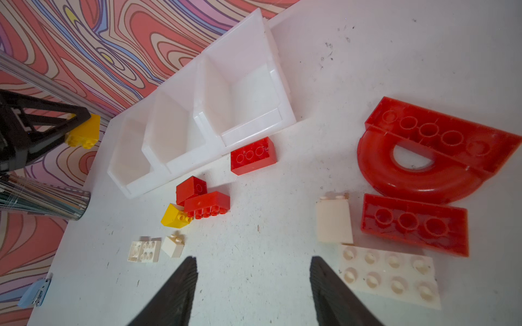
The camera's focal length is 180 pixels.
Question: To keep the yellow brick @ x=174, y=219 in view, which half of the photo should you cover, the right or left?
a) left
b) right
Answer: b

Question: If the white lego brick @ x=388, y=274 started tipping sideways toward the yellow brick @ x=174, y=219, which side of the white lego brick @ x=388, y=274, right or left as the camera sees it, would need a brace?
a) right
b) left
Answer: b

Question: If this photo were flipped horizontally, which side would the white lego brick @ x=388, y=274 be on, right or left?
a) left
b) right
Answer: a

